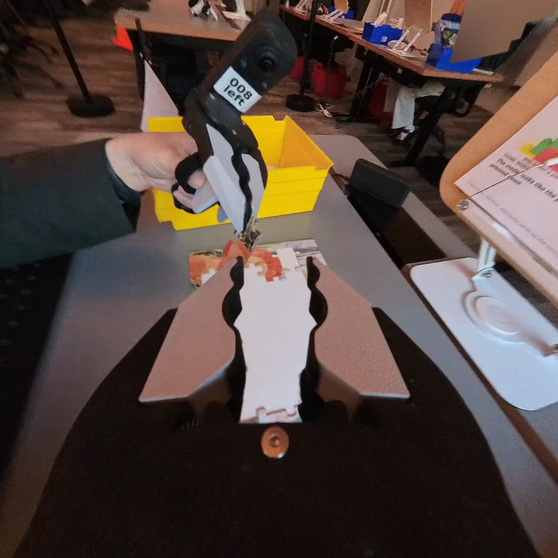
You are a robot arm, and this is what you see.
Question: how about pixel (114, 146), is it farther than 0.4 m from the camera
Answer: Nope.

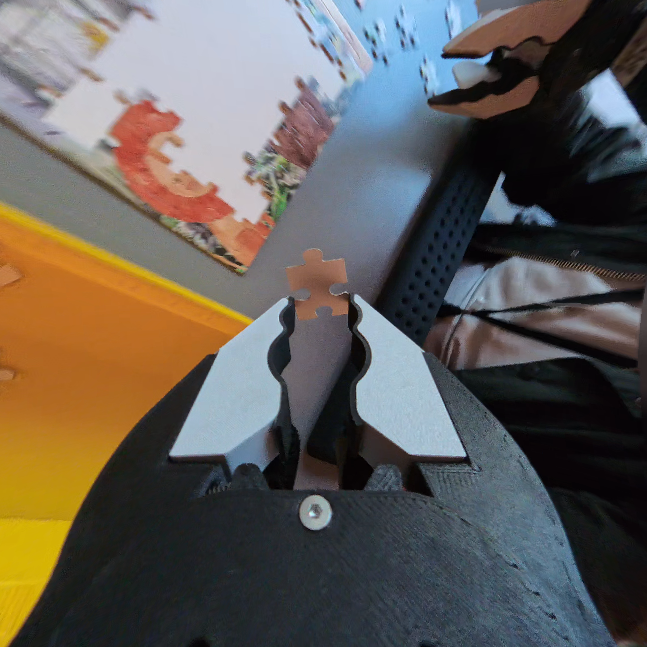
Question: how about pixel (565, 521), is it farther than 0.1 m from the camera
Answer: Yep.

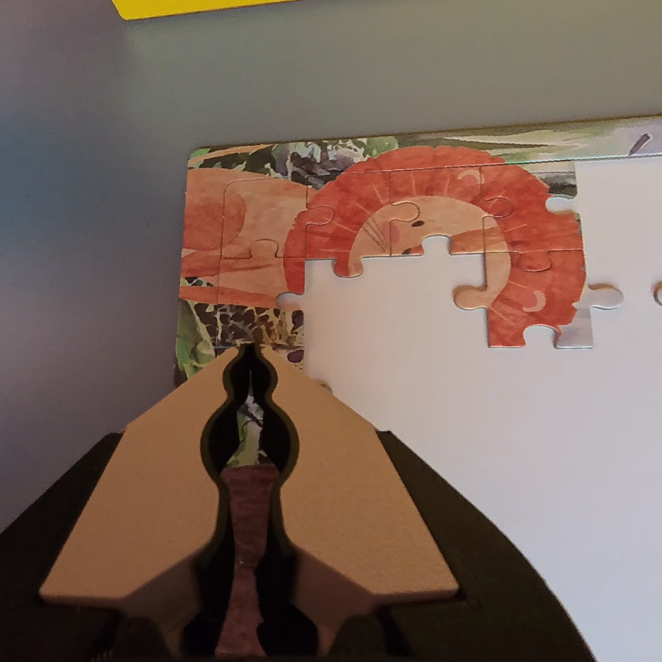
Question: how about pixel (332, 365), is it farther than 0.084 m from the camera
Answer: Yep.

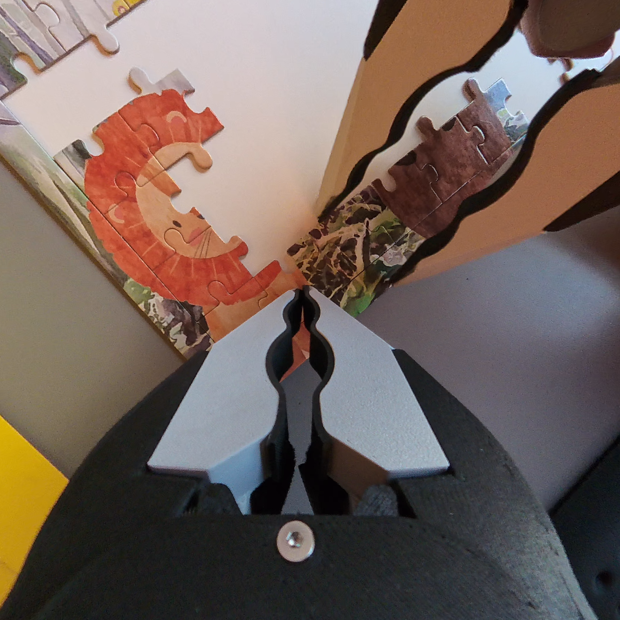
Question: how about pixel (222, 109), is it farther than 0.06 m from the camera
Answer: Yep.

